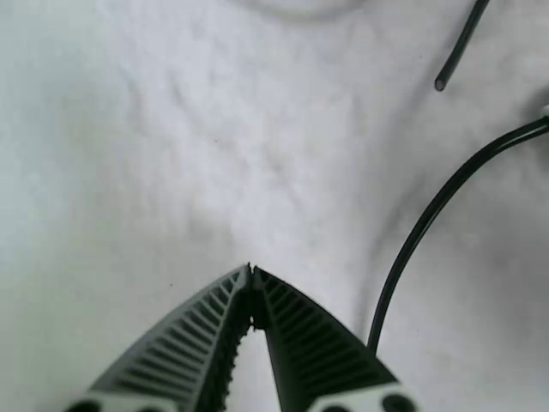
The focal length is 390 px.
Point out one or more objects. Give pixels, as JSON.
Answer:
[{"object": "black cord", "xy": [412, 248]}]

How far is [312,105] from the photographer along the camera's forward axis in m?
0.155

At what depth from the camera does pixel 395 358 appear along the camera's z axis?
0.485 feet

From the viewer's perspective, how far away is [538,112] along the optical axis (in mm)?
139

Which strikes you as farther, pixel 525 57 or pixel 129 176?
pixel 129 176

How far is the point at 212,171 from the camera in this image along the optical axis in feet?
0.536

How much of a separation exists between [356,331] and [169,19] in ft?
0.498

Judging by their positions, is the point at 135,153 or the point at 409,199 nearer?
the point at 409,199

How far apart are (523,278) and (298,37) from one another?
124 mm

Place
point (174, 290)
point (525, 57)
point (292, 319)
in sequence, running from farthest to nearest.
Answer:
point (174, 290)
point (525, 57)
point (292, 319)

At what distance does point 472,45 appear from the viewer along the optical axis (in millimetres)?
143

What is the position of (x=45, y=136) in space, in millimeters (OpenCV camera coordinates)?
(-106, -32, 180)

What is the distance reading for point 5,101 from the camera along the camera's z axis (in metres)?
0.185

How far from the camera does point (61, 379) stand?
6.93 inches

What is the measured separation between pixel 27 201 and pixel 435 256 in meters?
0.180

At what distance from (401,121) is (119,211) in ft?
0.408

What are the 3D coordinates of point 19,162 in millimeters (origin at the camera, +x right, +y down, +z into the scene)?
(-120, -21, 183)

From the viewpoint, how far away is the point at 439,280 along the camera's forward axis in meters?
0.145
